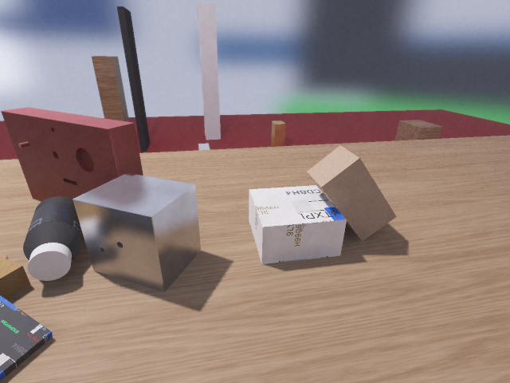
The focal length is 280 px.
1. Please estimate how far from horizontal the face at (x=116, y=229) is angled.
~90°
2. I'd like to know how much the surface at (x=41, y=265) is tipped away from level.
~90°
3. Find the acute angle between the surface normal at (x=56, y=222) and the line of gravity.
~18°
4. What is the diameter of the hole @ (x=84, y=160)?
~1 inch
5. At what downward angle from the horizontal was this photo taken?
~25°
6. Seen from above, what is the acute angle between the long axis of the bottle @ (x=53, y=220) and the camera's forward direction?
~28°
